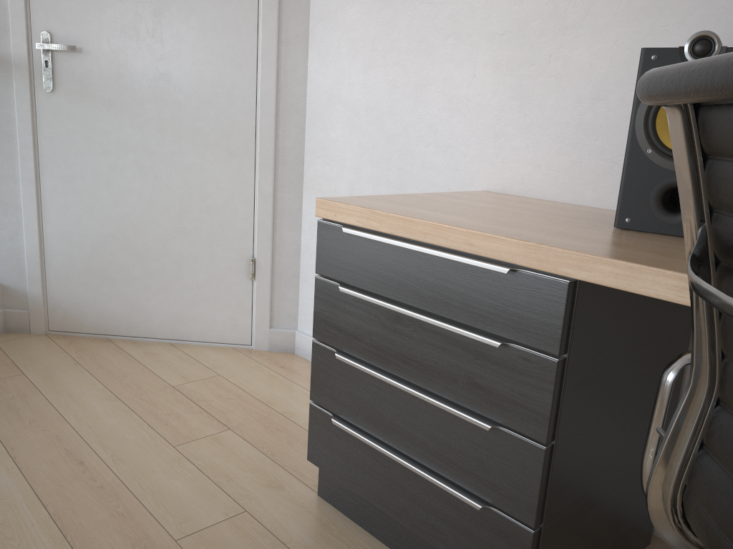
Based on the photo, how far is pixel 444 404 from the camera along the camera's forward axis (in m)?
1.16

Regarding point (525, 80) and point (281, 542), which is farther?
point (525, 80)

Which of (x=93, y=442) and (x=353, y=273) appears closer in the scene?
(x=353, y=273)

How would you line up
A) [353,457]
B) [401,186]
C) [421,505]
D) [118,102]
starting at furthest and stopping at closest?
[118,102] > [401,186] > [353,457] > [421,505]

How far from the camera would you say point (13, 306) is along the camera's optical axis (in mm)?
2554

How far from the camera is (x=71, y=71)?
233 cm

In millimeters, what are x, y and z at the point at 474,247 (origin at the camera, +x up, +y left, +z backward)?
(46, -185, -1085)

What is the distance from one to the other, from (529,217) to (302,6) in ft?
4.55

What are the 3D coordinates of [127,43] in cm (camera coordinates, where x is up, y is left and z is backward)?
(84, 87, -230)

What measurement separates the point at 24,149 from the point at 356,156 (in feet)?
4.19

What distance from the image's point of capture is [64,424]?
1.86 m

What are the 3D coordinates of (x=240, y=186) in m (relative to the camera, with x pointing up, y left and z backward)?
(0.33, 0.48, -2.40)

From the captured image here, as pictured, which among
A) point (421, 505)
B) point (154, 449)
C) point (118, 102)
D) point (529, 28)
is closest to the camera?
point (421, 505)

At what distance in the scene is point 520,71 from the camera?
1.66m

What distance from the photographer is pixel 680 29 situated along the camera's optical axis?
4.46ft

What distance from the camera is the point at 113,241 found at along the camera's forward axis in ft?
8.11

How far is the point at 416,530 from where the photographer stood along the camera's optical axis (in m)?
1.27

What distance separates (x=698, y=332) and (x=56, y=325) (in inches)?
96.9

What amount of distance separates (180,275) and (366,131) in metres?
0.96

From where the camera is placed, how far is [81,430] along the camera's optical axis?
1.83 meters

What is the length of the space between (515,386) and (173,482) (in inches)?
38.6

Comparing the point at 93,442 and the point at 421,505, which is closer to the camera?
the point at 421,505

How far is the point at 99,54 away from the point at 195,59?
353 millimetres
